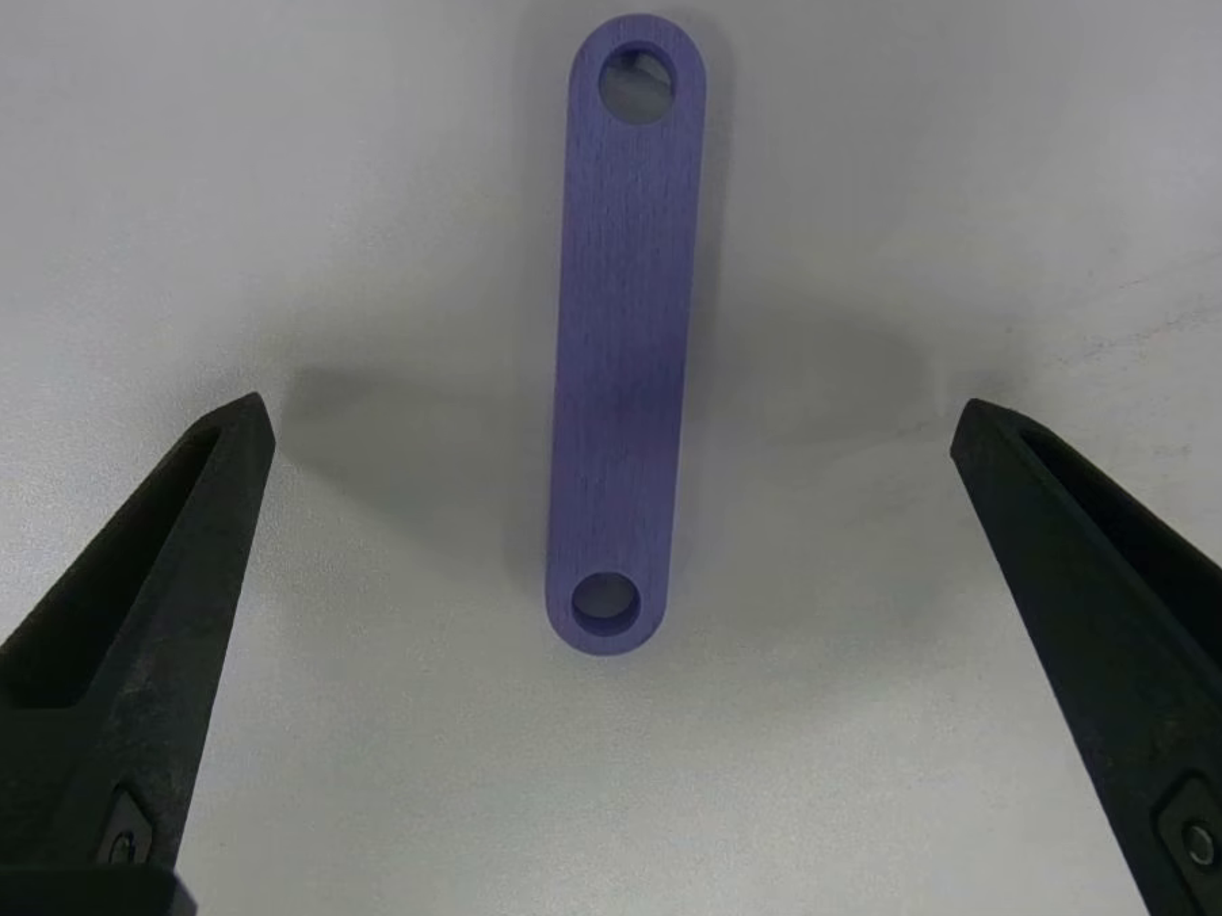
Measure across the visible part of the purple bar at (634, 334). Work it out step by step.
True size ≈ 1.8 cm
Edges: (557, 330), (687, 338)
Apparent size = √((687 - 557)² + (338 - 330)²) = 130 px
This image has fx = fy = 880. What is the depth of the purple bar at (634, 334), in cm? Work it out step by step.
Distance = focal length × true size / apparent size = 880 × 1.8 / 130 = 12.2 cm
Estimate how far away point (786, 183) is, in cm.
12.4
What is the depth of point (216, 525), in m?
0.100
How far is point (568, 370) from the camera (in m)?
0.121
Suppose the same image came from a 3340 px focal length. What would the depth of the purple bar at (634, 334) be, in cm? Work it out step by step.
Distance = focal length × true size / apparent size = 3340 × 1.8 / 130 = 46.2 cm
